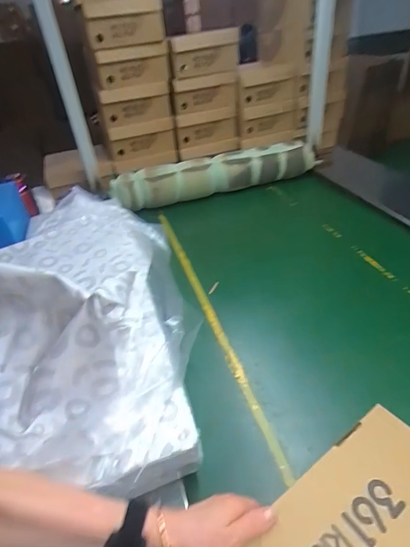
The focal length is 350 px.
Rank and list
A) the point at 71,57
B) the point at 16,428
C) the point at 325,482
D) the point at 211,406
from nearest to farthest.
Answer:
the point at 325,482 < the point at 16,428 < the point at 211,406 < the point at 71,57

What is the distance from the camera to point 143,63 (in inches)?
48.73

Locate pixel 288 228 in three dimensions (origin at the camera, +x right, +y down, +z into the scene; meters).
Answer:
(0.297, -0.162, 1.253)

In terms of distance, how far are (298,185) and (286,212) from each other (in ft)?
0.466

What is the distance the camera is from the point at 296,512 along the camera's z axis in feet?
1.196

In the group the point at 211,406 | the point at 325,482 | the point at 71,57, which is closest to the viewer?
the point at 325,482

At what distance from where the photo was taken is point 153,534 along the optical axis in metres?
0.332

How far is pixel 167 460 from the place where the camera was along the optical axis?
18.33 inches

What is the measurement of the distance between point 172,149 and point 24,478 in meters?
1.229

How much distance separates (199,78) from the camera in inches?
51.06

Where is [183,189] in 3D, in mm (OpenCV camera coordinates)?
(-79, -315, 1311)

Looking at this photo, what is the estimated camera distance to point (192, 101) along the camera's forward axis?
4.329ft

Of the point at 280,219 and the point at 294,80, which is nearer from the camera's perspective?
the point at 280,219

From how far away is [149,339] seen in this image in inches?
24.33

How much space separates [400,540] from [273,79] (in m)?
1.460

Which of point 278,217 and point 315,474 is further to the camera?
point 278,217

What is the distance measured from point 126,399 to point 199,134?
1.155m

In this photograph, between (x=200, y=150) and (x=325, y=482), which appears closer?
(x=325, y=482)

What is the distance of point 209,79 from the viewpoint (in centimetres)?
131.7

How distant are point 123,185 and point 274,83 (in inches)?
28.76

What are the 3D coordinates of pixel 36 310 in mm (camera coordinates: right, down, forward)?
(-253, 55, 525)

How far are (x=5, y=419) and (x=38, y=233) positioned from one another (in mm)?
592

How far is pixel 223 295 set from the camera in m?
1.208
